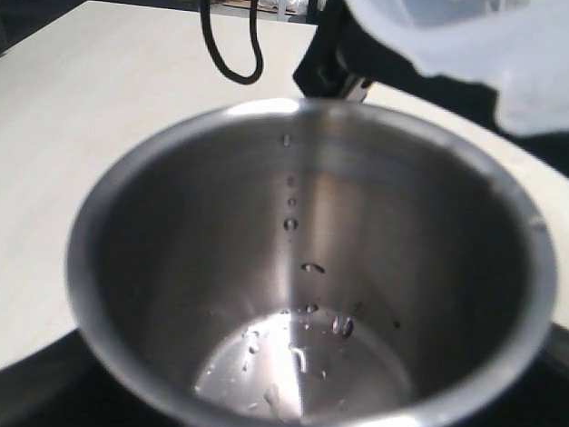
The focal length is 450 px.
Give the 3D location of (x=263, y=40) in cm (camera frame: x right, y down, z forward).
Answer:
(-2.5, -20.5, 52.5)

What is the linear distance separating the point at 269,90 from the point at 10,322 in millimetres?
294

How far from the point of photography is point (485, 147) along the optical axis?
37.1cm

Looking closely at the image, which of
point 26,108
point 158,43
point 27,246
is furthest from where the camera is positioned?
point 158,43

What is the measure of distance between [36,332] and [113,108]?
21.7 centimetres

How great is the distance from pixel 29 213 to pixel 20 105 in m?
0.14

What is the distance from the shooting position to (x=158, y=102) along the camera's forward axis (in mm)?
381

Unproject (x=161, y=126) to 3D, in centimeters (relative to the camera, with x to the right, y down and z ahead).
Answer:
(-9.6, -6.8, 35.0)

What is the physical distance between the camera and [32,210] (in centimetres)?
26.2

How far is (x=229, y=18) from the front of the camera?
579mm

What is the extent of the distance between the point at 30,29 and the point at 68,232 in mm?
584

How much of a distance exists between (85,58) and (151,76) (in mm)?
76

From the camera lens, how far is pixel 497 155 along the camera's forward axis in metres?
0.36

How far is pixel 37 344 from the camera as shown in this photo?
0.20 m

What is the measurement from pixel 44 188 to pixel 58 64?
202 millimetres

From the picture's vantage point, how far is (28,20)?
0.70 meters

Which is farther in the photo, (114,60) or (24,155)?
(114,60)

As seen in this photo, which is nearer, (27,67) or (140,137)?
(140,137)

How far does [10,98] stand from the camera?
0.36 m

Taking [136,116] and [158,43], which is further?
[158,43]

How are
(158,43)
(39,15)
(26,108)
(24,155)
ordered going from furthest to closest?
(39,15)
(158,43)
(26,108)
(24,155)

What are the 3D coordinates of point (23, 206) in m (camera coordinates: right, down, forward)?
(-0.153, -0.004, 0.263)

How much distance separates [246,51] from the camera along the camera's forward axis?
495mm
